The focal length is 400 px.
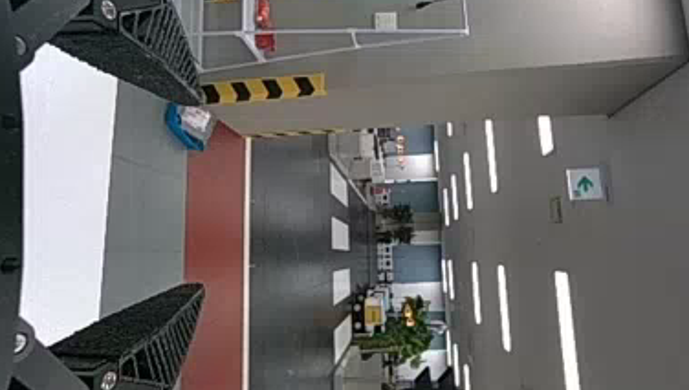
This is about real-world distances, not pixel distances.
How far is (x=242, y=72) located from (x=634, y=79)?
2243 mm

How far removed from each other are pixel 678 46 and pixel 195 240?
2.796 meters

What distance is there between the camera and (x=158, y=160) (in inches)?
79.47

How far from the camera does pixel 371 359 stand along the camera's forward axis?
927.4 centimetres

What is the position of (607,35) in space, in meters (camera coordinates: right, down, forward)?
(1.380, -0.838, 2.025)

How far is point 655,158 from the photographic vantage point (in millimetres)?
2267

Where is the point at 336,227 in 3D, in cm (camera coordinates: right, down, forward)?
(-14.7, 60.2, 730.1)

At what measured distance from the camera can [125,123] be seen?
5.864ft

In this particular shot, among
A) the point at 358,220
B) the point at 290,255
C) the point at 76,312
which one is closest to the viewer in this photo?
the point at 76,312

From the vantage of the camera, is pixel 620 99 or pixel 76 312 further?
pixel 620 99

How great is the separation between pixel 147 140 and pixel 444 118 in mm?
1865

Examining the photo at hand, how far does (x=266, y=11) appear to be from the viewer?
214.4 centimetres

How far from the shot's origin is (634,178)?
248.5cm

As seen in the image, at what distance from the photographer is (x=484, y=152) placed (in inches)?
275.43

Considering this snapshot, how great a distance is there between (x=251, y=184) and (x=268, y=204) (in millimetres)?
433

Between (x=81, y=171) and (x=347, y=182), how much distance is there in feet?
27.634

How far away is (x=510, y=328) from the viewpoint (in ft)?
18.813

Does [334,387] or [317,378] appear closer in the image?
[317,378]

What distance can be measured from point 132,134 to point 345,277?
654.5 cm

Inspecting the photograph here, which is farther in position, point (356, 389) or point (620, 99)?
point (356, 389)

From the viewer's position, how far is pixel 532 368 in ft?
15.678

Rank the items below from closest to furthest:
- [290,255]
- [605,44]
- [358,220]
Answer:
[605,44] < [290,255] < [358,220]

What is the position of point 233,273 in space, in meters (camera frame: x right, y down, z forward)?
(-0.785, 0.560, 2.849)
